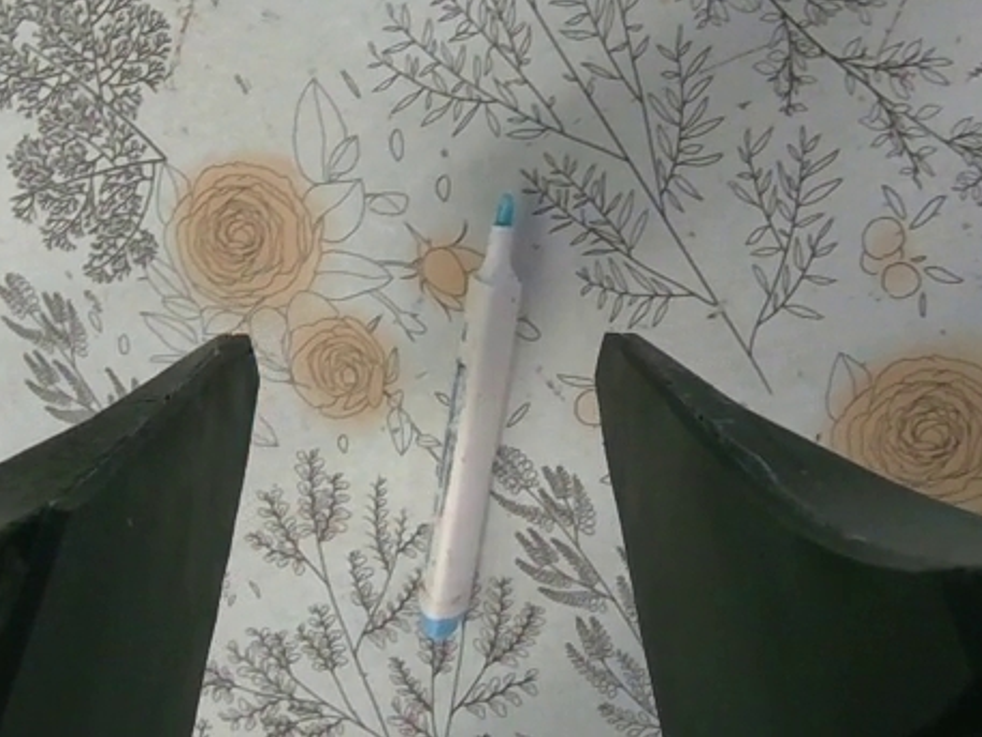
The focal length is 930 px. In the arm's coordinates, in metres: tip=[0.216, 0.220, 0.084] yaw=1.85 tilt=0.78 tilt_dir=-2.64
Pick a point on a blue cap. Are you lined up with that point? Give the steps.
Blue cap: at (437, 626)
Where the gripper would land if lowered straight down: (494, 278)
Gap right in the picture ≈ -0.015 m
Gap up in the picture ≈ -0.092 m
Picture right, in the arm's axes = (cos(yaw), sin(yaw)) = (cos(1.85), sin(1.85)) = (-0.276, 0.961)
Picture up, in the arm's axes = (-sin(yaw), cos(yaw)) = (-0.961, -0.276)
Move = gap right × picture right + gap up × picture up = -0.015 × (-0.276, 0.961) + (-0.092) × (-0.961, -0.276) = (0.093, 0.011) m
Goal = tip + move = (0.216, 0.220) + (0.093, 0.011) = (0.309, 0.231) m
Length of the move = √(0.093² + 0.011²) = 0.094 m
Lined up (within 0.02 m)? 0.094 ≥ 0.02, so no
